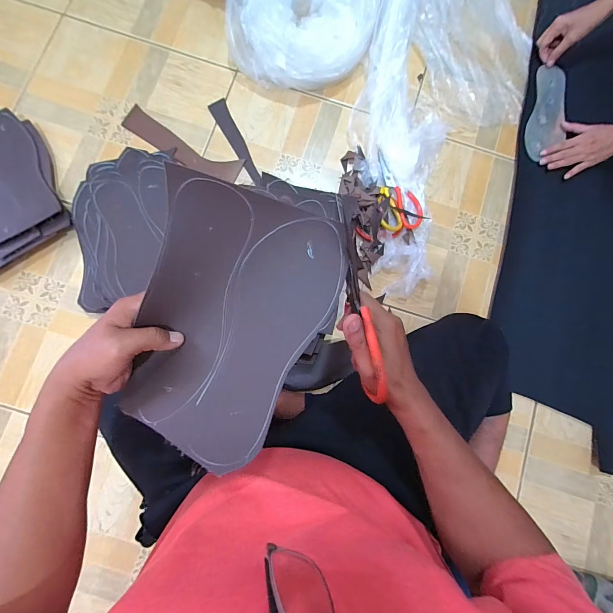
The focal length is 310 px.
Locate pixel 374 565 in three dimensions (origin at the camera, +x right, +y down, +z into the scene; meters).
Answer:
(0.050, 0.192, 0.233)

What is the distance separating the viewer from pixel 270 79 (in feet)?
2.212

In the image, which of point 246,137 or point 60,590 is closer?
point 60,590

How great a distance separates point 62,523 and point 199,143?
0.665 meters

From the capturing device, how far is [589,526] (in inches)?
23.15

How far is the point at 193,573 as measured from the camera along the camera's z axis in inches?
8.85

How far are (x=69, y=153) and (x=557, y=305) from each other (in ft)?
4.129

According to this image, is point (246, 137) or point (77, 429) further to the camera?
point (246, 137)

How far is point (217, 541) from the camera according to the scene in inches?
10.23

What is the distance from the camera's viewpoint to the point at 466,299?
0.652 m

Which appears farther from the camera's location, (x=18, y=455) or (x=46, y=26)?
(x=46, y=26)

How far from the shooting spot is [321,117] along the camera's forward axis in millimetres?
687

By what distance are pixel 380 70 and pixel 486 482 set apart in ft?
2.526

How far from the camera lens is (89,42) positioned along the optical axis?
26.58 inches

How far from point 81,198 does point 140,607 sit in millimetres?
651

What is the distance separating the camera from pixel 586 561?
22.99 inches

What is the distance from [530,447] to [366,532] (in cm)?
51.6

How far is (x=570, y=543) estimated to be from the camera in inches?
23.16

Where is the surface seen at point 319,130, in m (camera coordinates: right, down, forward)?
(0.029, -0.385, 0.685)

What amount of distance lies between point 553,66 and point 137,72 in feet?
3.094

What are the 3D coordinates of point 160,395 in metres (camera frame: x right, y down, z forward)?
(-0.147, 0.089, 0.314)
